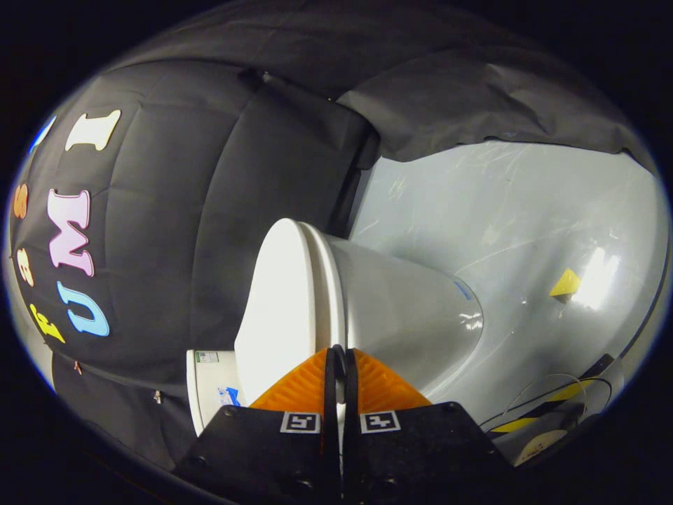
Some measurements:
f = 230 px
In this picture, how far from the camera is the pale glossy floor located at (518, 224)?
around 360 mm
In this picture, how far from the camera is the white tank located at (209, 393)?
around 372 mm
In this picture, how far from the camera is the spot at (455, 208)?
around 509 mm
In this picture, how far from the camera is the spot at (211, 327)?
around 902 mm
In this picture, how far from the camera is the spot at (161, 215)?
around 596 mm
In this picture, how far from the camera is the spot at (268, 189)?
around 776 mm
